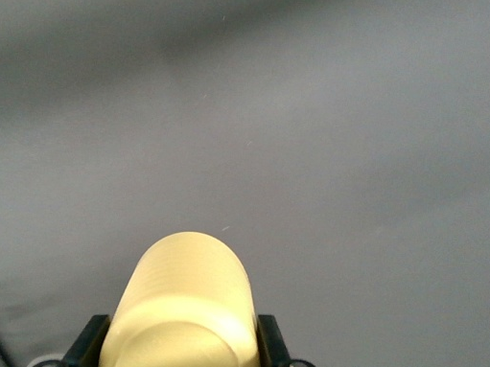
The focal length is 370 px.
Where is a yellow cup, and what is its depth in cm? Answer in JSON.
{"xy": [179, 358], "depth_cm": 13.2}
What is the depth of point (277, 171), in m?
0.503
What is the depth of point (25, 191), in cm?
50.6
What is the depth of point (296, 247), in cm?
52.7
